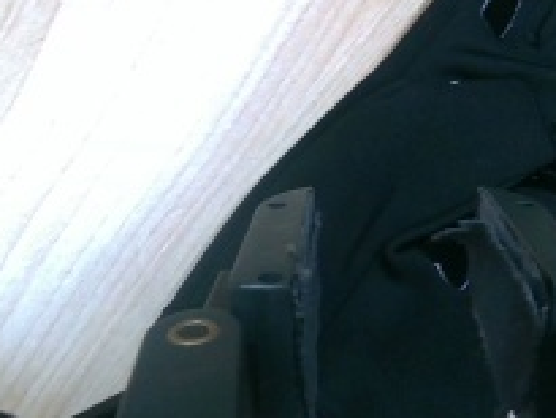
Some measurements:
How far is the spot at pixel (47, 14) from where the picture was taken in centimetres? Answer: approx. 20.4 centimetres
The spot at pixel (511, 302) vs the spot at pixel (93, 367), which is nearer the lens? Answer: the spot at pixel (511, 302)
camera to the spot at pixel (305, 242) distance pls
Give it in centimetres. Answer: approx. 9.5 centimetres
